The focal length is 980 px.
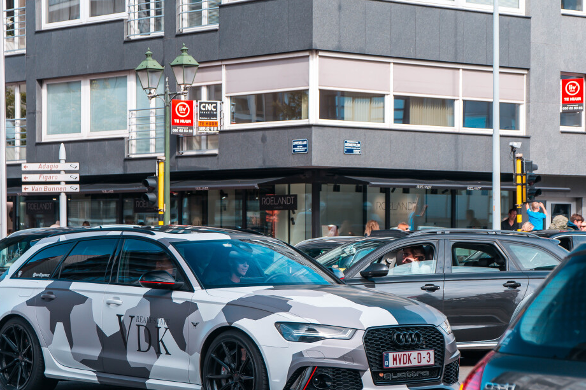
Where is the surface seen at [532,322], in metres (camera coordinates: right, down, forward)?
(0.85, 0.45, 3.47)

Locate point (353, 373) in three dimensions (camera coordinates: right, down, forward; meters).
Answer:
(0.46, 1.36, 7.42)

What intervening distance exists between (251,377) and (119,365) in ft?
4.99

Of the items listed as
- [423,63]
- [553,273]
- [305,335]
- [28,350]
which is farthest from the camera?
[423,63]

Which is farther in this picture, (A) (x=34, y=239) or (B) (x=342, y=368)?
(A) (x=34, y=239)

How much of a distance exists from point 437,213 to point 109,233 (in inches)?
764

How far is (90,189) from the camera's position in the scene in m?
29.6

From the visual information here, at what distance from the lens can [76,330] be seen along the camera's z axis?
8855 mm

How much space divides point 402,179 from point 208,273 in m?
18.4

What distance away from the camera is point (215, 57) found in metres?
26.6

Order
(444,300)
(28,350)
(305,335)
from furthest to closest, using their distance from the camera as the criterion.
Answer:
(444,300)
(28,350)
(305,335)

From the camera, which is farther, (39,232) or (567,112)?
(567,112)

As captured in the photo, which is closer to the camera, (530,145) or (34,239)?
(34,239)

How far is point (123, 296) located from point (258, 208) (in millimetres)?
18448

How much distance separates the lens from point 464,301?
11208 millimetres

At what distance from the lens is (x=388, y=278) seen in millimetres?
11341

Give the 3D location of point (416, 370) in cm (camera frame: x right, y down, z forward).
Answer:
(98, 139, 774)

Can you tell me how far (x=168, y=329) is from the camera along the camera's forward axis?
318 inches

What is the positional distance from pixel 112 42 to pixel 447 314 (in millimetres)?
19951

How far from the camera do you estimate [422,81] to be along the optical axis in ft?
86.7

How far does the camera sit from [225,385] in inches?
302

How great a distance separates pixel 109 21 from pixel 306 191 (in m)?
8.09

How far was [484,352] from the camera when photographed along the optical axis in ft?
39.8
